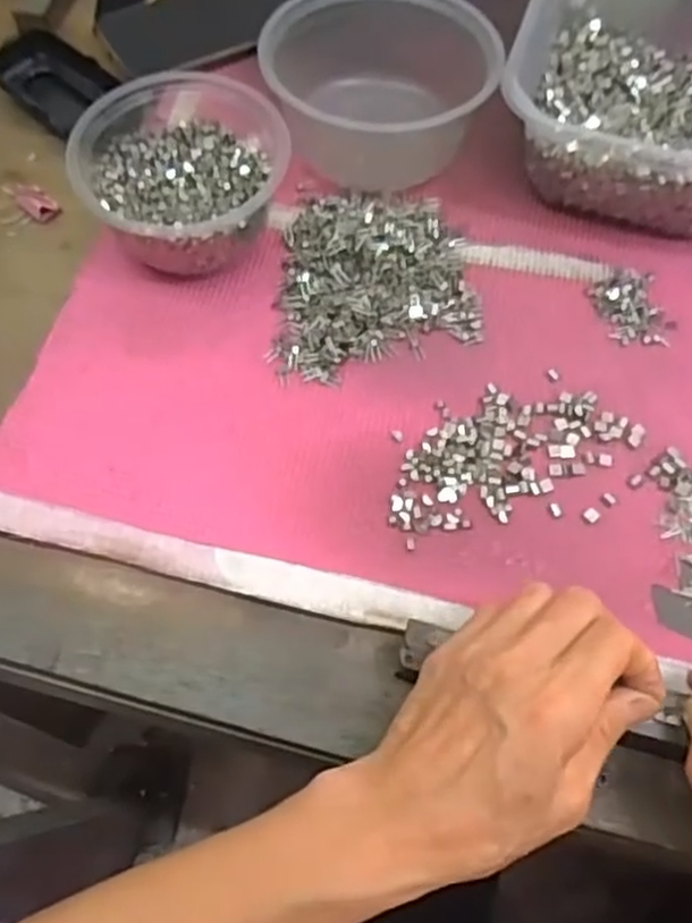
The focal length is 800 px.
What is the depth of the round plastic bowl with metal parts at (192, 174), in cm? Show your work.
Edges: (66, 166), (289, 166)
Real span ≈ 12.8 cm
Apparent span = 289 - 66 = 223 px
Depth = focal length * real span / apparent span = 800 * 12.8 / 223 = 45.9 cm
